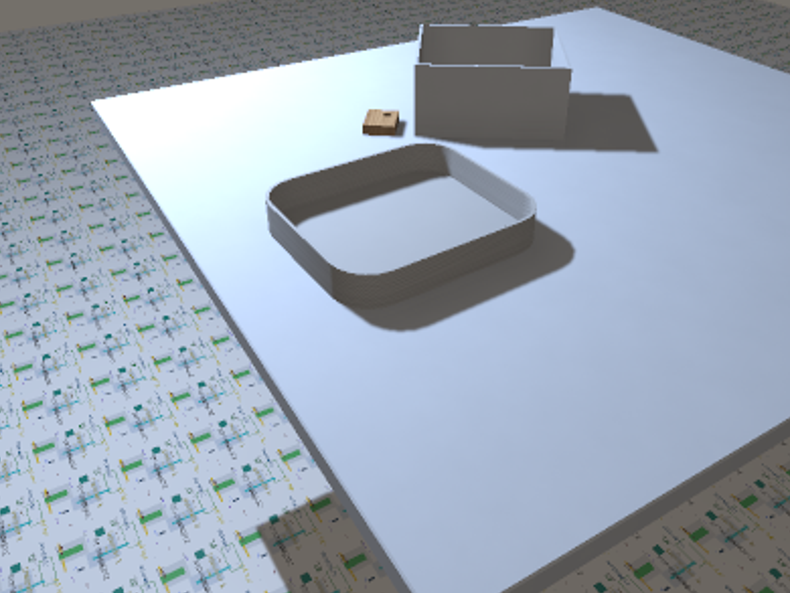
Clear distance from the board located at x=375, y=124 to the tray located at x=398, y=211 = 12 cm
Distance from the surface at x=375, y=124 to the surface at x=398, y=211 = 25 cm
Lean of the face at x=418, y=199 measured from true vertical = 90°
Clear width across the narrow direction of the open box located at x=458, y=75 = 20 cm
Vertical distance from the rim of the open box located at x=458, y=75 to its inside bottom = 11 cm
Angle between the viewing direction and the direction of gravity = 53°
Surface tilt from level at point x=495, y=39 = 90°
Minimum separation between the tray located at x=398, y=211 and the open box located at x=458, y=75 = 12 cm
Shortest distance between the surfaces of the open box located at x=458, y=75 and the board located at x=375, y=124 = 3 cm
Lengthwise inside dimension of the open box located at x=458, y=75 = 22 cm
